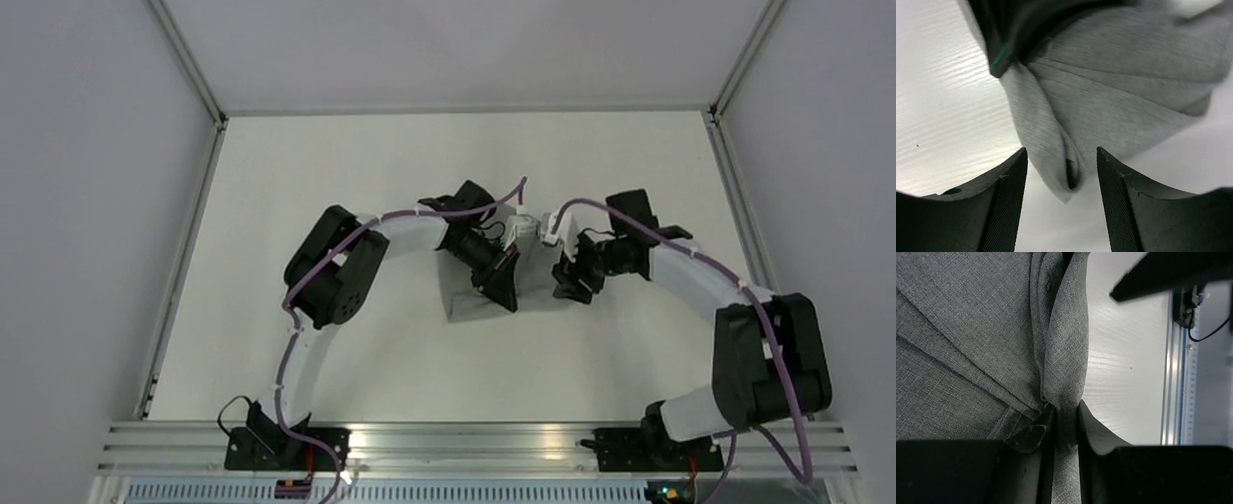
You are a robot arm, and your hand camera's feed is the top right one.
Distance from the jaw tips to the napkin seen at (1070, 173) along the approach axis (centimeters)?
1.3
